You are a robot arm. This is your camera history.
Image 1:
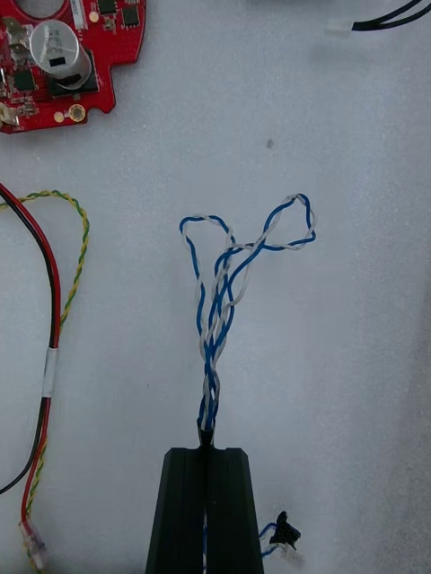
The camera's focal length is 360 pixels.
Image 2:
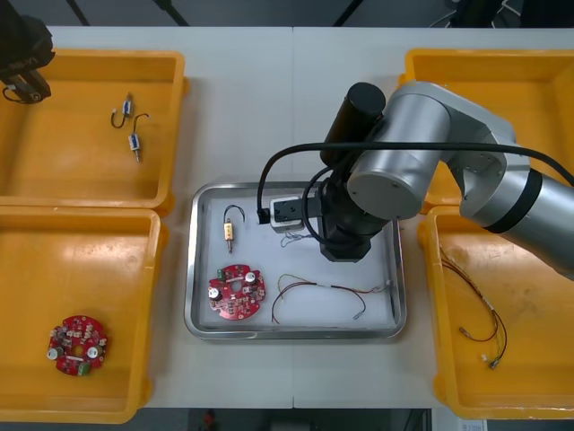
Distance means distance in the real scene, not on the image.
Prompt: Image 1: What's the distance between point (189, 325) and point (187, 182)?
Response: About 2.3 inches.

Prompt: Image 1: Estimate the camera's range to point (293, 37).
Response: About 4.9 inches.

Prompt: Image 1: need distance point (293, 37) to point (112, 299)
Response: About 4.7 inches.

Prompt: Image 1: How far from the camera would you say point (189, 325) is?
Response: About 5.8 inches.

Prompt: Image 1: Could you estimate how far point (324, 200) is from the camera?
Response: About 5.3 inches.

